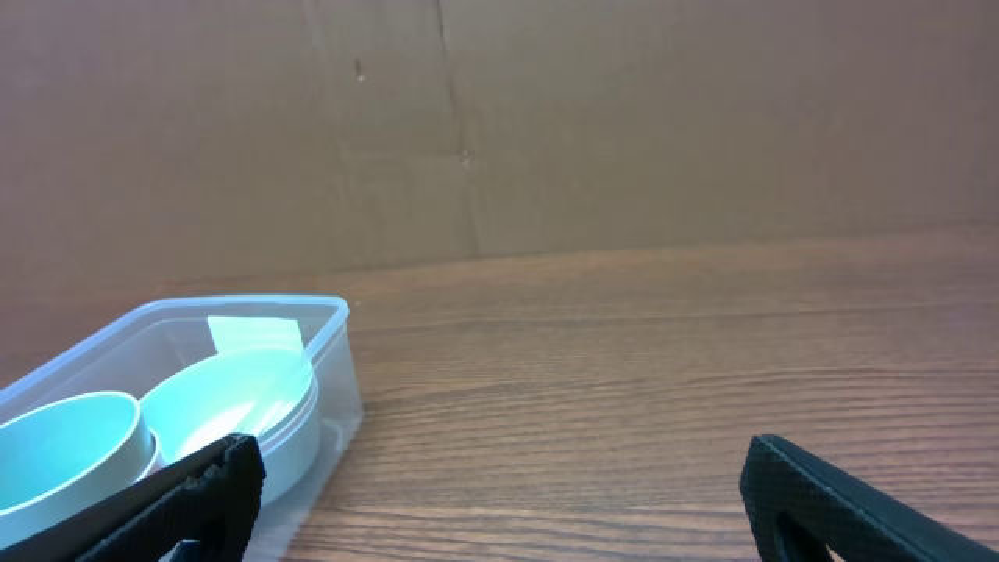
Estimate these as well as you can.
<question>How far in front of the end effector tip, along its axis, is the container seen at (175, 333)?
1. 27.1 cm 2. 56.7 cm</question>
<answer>1. 27.1 cm</answer>
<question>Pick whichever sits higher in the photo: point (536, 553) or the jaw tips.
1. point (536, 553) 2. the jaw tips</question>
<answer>2. the jaw tips</answer>
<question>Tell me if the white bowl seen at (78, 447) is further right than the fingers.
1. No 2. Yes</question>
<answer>1. No</answer>
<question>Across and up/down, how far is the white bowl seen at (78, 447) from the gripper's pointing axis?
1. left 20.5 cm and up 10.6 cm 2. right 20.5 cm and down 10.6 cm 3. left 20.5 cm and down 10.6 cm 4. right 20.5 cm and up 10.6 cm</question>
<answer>3. left 20.5 cm and down 10.6 cm</answer>
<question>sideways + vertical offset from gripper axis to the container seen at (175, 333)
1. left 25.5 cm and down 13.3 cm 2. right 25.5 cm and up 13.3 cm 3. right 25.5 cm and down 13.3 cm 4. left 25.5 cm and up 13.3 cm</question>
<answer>1. left 25.5 cm and down 13.3 cm</answer>
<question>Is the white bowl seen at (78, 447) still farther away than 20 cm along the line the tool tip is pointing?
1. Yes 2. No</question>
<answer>2. No</answer>
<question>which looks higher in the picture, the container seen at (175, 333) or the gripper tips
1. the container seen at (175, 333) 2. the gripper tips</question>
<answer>1. the container seen at (175, 333)</answer>
